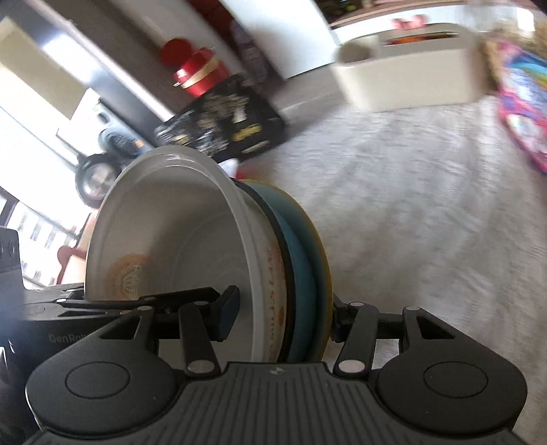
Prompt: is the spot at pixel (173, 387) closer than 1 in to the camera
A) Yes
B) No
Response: B

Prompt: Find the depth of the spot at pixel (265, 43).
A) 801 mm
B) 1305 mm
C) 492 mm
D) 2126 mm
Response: B

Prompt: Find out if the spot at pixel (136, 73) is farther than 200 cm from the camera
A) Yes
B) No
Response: B

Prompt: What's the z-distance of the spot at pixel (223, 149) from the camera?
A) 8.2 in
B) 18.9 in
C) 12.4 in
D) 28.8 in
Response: B

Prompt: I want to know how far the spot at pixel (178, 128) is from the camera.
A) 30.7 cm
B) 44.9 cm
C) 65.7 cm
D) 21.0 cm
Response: B

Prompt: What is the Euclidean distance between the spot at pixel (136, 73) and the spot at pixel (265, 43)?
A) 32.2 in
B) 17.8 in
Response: A

